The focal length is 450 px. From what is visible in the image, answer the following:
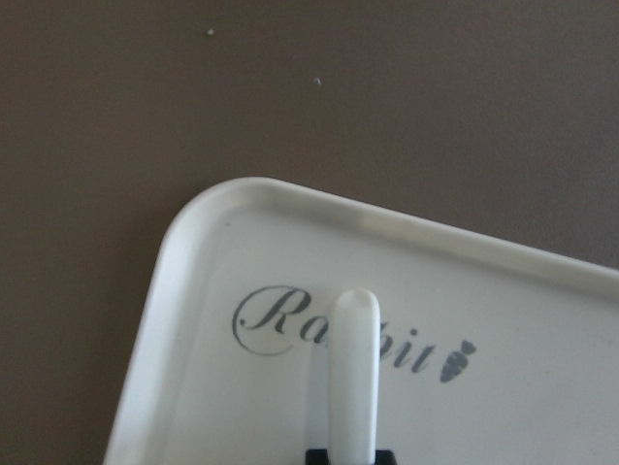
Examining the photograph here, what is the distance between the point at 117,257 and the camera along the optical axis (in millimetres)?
175

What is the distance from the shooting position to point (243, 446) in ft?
0.55

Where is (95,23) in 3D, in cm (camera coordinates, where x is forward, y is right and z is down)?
(17.8, -8.5, -8.3)

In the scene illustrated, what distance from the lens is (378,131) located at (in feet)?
0.55

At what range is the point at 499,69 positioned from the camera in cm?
16.5

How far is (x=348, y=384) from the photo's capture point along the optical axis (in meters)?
0.15

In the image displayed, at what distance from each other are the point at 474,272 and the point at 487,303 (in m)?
0.01

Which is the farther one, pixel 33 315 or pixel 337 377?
pixel 33 315

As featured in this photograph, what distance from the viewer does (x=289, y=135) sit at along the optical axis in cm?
17.1

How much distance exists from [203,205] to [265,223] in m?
0.02

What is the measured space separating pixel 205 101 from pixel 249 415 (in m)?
0.12

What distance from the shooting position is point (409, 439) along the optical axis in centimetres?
16.2

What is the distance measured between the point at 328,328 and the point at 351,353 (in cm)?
1.4

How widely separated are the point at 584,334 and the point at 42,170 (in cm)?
21.3

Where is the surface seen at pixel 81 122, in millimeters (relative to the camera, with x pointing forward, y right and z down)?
(178, -90, -43)

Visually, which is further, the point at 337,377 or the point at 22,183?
the point at 22,183

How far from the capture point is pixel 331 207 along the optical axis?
16.0cm

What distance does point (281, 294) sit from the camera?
167 millimetres

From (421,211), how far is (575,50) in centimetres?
8.1

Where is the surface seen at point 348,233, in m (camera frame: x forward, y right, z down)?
(0.165, 0.014, 0.000)
